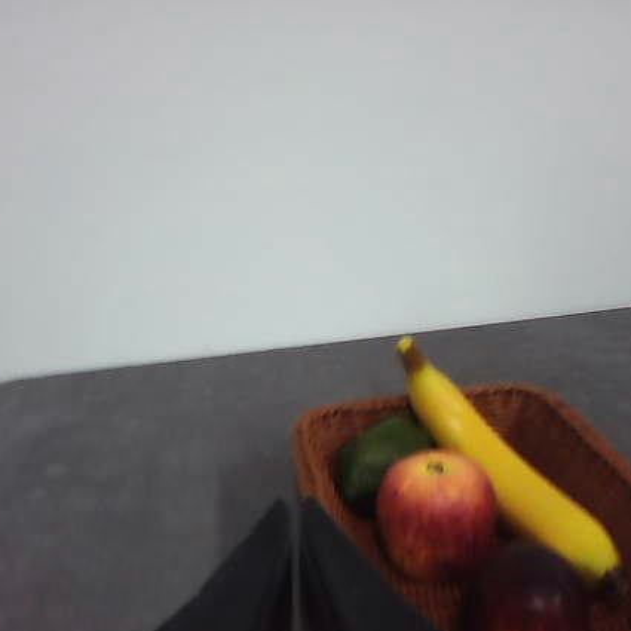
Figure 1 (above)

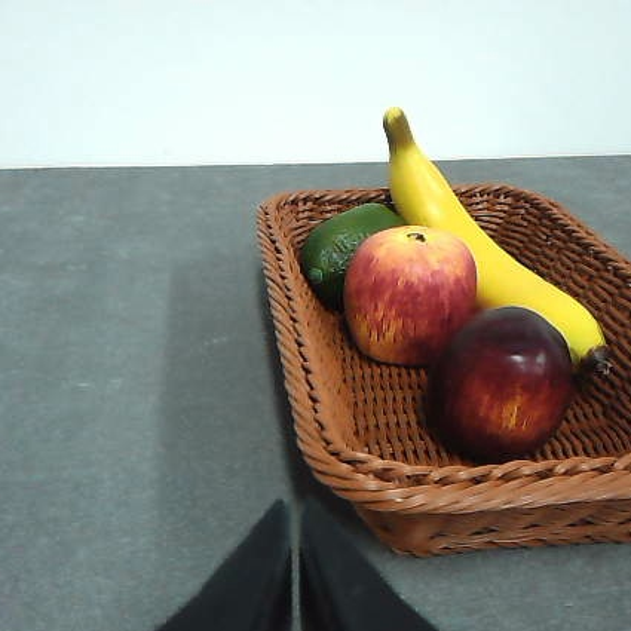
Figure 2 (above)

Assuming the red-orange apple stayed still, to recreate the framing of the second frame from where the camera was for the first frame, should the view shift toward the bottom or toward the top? Toward the bottom
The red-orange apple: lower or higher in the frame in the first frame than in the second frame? Lower
